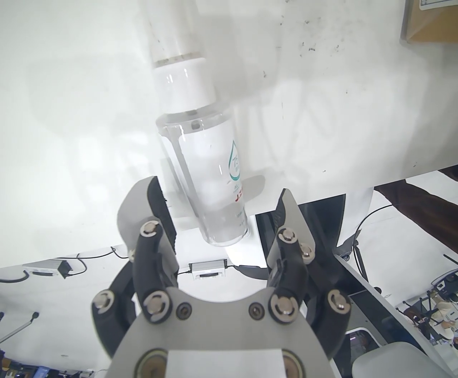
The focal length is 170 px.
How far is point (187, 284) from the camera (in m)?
1.327
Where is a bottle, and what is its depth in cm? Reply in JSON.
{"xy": [194, 126], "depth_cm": 7.8}
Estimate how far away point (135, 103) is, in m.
0.100
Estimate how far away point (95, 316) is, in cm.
6.1
